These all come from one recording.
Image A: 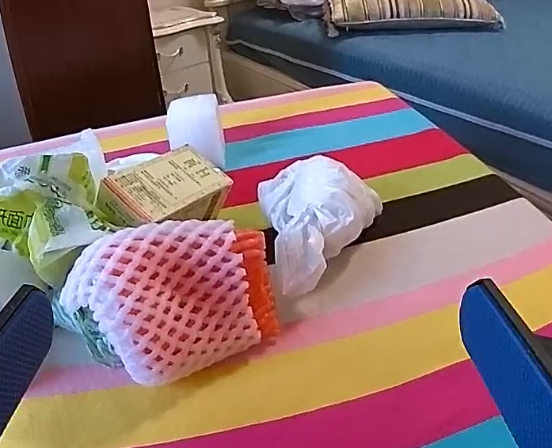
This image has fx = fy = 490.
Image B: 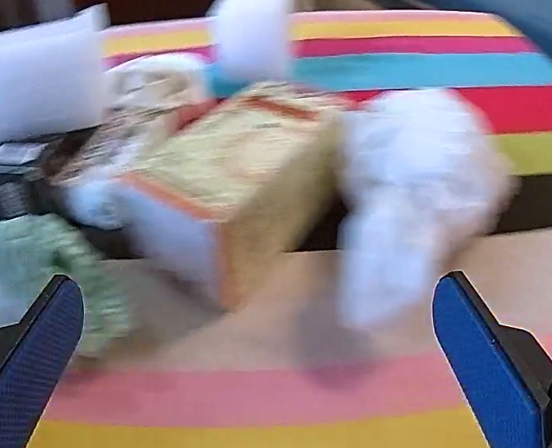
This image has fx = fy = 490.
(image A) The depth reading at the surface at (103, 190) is 32.0 centimetres.
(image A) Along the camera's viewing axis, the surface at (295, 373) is 28.0 centimetres out.
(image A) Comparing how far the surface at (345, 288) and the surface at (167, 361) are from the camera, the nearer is the surface at (167, 361).
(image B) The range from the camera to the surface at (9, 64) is 20.8 centimetres.
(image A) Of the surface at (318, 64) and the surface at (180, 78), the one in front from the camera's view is the surface at (318, 64).
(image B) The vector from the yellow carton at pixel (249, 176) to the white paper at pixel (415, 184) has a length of 6.5 centimetres.
